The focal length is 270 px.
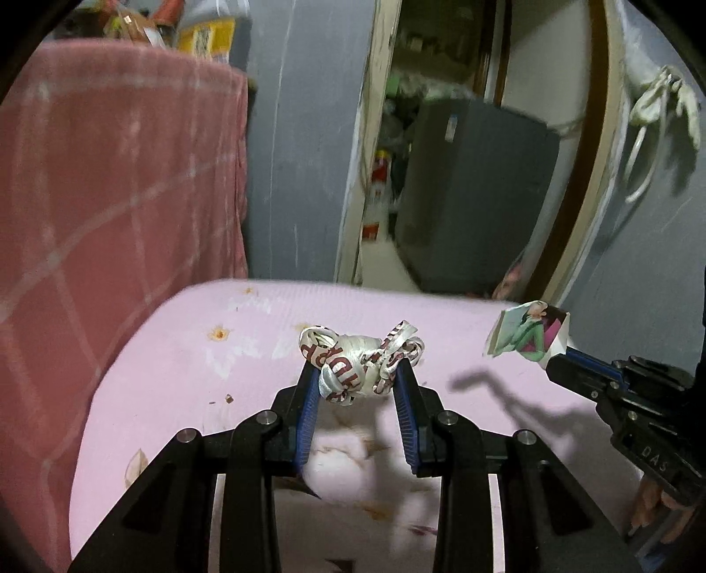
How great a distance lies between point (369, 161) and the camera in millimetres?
515

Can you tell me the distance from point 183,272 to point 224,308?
0.13 metres

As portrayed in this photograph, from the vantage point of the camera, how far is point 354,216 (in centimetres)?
58.2

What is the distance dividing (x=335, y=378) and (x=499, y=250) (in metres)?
1.16

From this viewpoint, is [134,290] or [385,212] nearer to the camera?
[134,290]

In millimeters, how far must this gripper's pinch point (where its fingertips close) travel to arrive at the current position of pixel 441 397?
90

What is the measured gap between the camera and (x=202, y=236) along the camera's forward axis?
317mm

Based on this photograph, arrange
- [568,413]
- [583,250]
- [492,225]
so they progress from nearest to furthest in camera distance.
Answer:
1. [568,413]
2. [583,250]
3. [492,225]

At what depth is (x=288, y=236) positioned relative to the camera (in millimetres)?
587

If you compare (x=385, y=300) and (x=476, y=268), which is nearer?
(x=385, y=300)

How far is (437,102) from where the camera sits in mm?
897

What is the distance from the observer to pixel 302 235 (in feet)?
1.94

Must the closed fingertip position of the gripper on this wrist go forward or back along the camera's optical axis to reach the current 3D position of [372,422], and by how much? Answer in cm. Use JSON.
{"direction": "forward", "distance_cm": 3.2}

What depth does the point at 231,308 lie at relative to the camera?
0.21 m

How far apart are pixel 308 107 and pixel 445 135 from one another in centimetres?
67.4

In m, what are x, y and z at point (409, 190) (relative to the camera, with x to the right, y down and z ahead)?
(0.277, -0.534, 1.268)

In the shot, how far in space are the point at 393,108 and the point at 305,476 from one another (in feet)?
5.19

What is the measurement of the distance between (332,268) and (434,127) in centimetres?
80.9

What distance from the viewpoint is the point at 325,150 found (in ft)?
1.58

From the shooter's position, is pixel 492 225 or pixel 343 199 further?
pixel 492 225

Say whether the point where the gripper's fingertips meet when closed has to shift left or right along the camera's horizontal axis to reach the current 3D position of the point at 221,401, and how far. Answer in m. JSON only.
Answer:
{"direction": "left", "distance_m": 0.083}

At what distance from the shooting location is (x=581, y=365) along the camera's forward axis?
0.376 feet

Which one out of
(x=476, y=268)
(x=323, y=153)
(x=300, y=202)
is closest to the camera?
(x=323, y=153)

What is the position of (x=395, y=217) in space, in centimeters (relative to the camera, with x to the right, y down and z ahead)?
(23.6, -45.8, 151.3)

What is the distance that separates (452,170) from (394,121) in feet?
2.19

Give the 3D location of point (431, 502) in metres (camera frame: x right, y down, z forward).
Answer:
(0.042, 0.112, 0.112)

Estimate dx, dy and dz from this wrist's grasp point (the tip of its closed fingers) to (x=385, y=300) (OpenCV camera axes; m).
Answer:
(0.031, -0.031, 0.137)
